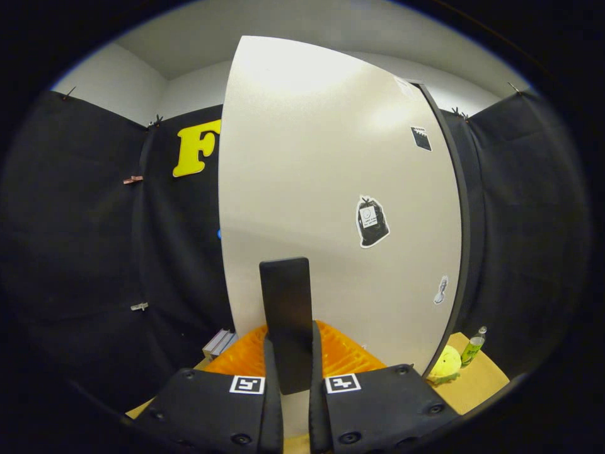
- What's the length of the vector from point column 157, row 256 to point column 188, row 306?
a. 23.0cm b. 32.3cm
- b
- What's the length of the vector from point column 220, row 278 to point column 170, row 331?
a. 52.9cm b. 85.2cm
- a
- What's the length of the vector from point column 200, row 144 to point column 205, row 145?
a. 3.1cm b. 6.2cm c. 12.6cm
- a
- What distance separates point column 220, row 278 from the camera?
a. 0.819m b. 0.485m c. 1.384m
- a
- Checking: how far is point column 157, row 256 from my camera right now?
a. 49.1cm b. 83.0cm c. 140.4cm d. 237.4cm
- b
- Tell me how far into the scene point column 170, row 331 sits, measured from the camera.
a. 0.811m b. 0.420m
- a
